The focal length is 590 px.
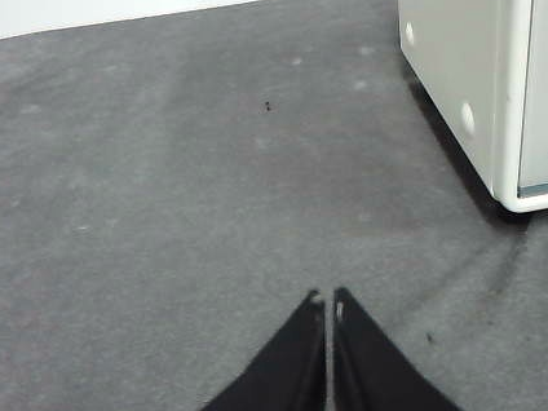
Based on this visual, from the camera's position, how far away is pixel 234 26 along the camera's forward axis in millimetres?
629

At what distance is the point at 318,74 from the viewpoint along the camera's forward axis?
0.499 metres

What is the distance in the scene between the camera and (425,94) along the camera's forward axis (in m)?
0.437

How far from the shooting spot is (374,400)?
0.078m

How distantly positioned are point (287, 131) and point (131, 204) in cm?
12.1

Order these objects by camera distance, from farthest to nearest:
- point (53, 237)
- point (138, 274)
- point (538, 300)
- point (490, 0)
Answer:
1. point (53, 237)
2. point (138, 274)
3. point (538, 300)
4. point (490, 0)

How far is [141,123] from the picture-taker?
1.569ft

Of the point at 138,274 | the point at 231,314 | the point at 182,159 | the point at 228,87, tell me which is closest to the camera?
the point at 231,314

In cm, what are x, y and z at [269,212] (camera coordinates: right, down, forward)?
(-0.3, 0.4, 35.3)

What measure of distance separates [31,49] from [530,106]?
59.0 cm

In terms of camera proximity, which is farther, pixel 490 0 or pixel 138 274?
pixel 138 274

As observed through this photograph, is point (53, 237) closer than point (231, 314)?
No

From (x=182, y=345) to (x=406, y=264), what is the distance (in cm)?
11.5

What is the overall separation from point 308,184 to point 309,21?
0.300m

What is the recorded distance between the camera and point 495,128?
10.14 inches

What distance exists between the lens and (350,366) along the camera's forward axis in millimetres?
87

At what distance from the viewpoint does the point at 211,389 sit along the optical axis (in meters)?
0.259

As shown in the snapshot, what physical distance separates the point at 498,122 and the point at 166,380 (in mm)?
185

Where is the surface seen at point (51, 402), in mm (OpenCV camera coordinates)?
(-95, 84, 271)

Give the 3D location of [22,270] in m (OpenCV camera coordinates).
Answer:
(-0.140, 0.036, 0.350)

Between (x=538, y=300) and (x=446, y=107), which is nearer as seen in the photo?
(x=538, y=300)

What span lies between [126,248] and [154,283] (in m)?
0.040

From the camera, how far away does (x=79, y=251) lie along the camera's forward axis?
0.355 m
